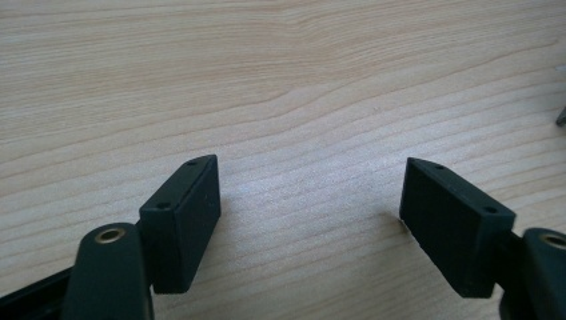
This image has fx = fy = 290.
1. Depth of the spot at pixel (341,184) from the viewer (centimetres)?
The depth is 11.5 cm.
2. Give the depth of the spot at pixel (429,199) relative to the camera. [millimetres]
It's about 79 mm away.
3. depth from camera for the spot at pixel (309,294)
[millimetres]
Depth: 96 mm.
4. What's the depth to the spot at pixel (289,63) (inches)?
That's 5.8 in.
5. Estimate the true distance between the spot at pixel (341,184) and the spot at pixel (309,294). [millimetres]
About 42 mm apart.
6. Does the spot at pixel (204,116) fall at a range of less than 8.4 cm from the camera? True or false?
false
